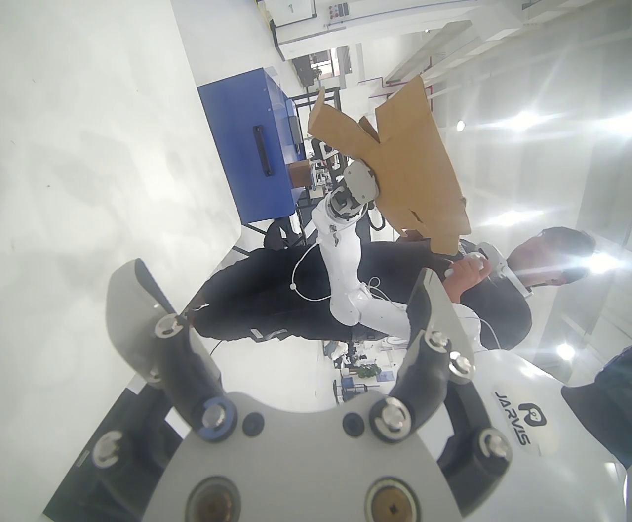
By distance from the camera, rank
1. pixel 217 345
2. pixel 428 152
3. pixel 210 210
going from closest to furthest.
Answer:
pixel 428 152 < pixel 210 210 < pixel 217 345

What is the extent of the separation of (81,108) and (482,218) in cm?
628.3

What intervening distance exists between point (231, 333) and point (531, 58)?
20.702 ft

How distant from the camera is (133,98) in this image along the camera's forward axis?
0.345m

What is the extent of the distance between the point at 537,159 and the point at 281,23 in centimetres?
558.1

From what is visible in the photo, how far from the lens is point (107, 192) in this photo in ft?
0.941

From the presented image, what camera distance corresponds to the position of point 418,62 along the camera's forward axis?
5927 mm

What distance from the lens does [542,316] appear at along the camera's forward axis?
14.556 feet

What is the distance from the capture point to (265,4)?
13.056ft

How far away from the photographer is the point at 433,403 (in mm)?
62

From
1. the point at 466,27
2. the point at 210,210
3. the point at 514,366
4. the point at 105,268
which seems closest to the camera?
the point at 105,268

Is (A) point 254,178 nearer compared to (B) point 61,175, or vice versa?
(B) point 61,175

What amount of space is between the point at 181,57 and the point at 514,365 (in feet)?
2.892

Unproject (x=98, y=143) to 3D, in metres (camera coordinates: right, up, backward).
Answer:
(-0.264, 0.148, -0.281)

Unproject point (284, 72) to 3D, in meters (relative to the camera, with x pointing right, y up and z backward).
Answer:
(-0.511, 4.249, -5.174)

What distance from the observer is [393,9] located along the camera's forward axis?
167.46 inches

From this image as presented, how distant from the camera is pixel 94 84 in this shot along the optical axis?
0.279m

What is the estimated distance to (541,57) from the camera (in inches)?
135.73

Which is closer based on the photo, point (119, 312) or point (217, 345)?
point (119, 312)

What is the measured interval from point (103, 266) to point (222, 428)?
311 millimetres

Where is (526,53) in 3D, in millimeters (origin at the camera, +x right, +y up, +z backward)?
(3919, 3692, -3673)

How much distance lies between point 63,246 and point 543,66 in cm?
621.9

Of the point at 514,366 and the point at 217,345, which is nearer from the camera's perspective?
the point at 514,366
